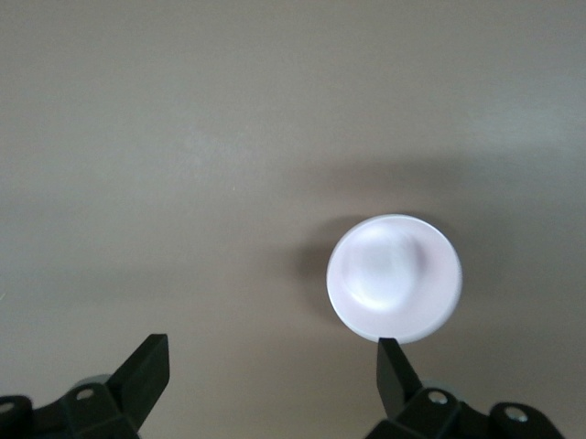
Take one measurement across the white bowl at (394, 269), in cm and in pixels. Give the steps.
True span: about 12.1 cm
Edges: (327, 278), (461, 278)
Span in pixels = 461 - 327 = 134 px
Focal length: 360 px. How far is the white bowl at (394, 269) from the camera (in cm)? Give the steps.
Depth = focal length * true span / span in pixels = 360 * 12.1 / 134 = 32.5 cm
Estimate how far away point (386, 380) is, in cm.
13.4
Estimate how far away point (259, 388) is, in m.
0.384
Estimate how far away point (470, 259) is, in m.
0.356
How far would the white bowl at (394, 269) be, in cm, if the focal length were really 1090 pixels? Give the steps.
Depth = focal length * true span / span in pixels = 1090 * 12.1 / 134 = 98.4 cm
